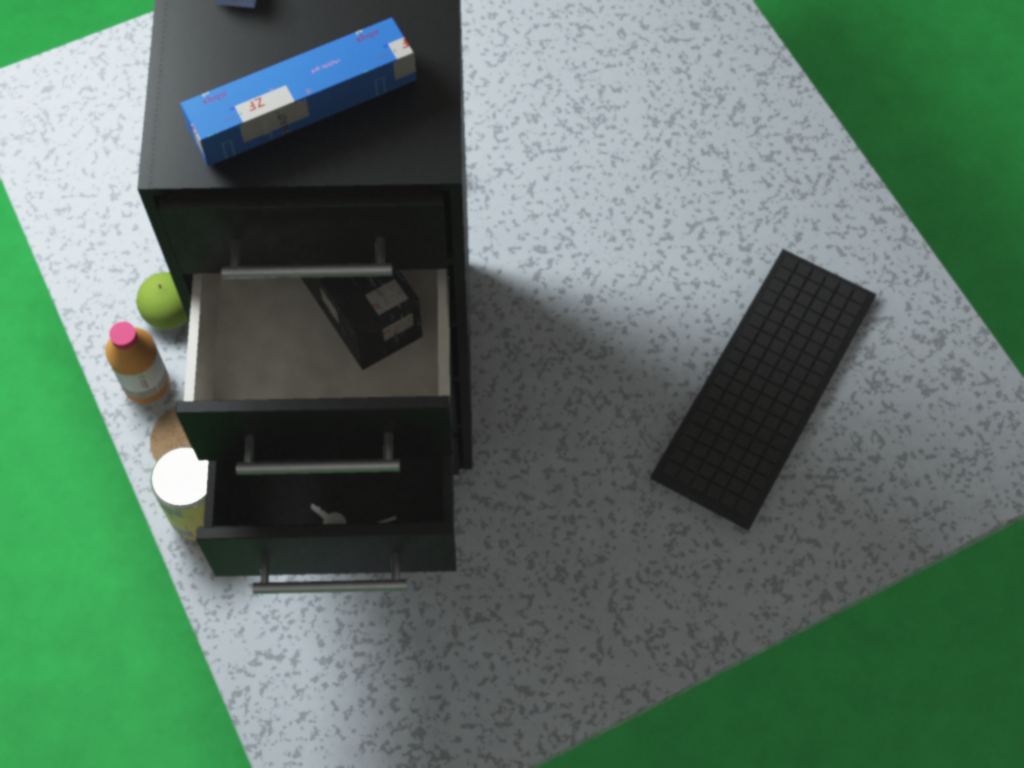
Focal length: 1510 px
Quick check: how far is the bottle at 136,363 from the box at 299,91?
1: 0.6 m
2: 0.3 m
1
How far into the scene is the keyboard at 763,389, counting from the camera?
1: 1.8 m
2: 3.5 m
1
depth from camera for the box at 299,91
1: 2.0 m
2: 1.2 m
2
